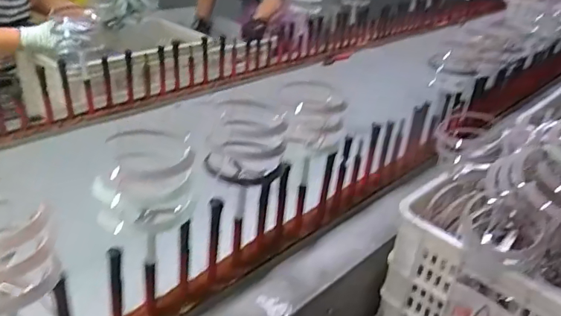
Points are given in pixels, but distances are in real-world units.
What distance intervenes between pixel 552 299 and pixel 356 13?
5.253 ft

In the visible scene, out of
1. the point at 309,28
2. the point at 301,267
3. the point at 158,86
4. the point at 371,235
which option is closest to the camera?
the point at 301,267

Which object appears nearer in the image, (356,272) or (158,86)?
(356,272)

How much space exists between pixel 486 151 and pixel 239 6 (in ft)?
6.005

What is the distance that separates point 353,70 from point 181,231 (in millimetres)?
1410

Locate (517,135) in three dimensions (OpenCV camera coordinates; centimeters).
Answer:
(49.7, -4.8, 101.8)

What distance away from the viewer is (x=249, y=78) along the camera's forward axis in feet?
5.186

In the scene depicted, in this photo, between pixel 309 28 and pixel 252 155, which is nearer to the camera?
pixel 252 155

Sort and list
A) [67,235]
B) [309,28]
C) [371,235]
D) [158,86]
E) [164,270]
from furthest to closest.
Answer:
[309,28] → [158,86] → [67,235] → [371,235] → [164,270]

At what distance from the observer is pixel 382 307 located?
3.053 ft

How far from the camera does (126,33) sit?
5.593 feet

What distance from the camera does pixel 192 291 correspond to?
713 millimetres

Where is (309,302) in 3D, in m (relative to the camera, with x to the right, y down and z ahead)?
(0.044, 0.223, 0.747)

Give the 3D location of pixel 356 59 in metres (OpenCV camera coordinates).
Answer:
(0.318, -0.410, 2.018)

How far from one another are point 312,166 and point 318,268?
17.2 centimetres

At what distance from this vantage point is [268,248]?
815 mm

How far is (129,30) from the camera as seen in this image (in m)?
1.701

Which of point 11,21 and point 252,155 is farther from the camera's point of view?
point 11,21

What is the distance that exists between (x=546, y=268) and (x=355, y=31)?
1478mm

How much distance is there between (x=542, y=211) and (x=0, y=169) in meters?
1.043

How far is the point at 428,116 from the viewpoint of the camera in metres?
1.182

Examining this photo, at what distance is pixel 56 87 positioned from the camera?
4.022 feet

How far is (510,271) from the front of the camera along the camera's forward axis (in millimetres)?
708
